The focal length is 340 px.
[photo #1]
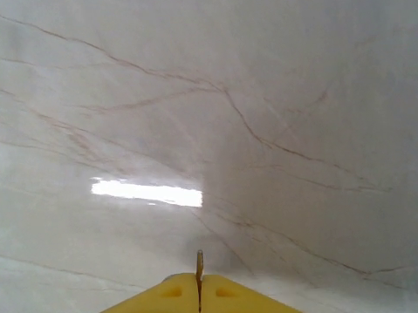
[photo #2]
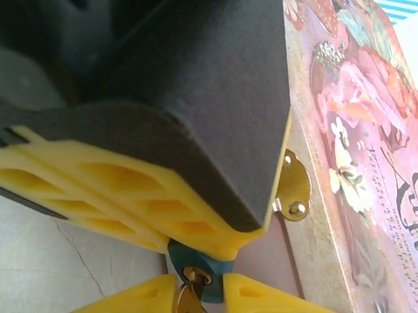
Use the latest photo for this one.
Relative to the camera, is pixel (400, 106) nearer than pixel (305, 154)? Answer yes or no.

no

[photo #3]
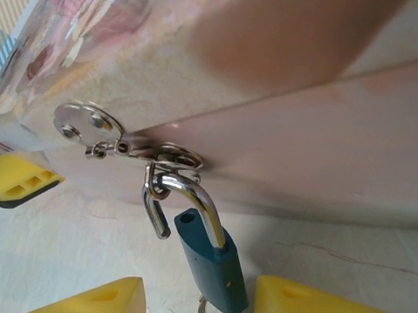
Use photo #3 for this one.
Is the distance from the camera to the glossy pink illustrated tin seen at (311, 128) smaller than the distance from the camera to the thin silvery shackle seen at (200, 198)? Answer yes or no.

yes

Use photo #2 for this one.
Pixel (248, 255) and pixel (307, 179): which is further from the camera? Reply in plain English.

That's pixel (307, 179).

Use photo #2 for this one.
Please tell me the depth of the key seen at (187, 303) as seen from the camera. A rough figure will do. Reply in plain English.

Somewhere near 3 inches.

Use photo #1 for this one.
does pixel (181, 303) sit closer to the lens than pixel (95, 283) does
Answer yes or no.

yes

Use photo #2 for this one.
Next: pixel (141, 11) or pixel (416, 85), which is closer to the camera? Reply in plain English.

Pretty sure it's pixel (141, 11).

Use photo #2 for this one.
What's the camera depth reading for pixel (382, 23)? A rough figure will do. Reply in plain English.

Maybe 9 inches.

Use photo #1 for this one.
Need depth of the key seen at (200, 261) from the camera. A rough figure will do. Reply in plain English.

Somewhere near 4 inches.

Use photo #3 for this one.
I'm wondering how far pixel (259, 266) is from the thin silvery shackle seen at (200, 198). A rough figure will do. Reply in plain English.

2 inches or so.

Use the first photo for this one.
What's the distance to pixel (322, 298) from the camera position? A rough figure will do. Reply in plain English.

About 4 inches from the camera.

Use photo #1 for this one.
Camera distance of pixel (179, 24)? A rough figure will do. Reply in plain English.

Pixel (179, 24) sits about 3 inches away.

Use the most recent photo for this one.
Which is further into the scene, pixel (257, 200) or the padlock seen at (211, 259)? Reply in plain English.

That's pixel (257, 200).

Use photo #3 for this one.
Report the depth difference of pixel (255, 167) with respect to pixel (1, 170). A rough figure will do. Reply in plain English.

Roughly -4 inches.

